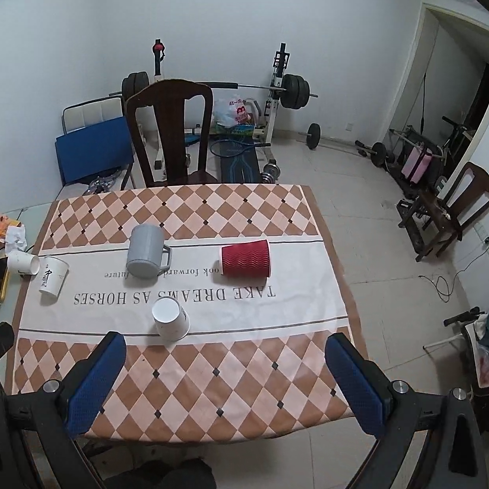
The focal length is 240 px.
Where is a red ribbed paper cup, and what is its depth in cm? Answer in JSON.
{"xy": [246, 258], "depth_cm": 51.5}
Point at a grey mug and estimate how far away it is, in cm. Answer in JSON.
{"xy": [147, 251], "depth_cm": 50.4}
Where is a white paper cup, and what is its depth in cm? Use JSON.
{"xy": [170, 318], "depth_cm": 41.7}
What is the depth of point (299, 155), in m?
2.172
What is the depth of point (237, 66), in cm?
165.6
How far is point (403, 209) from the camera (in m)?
1.854
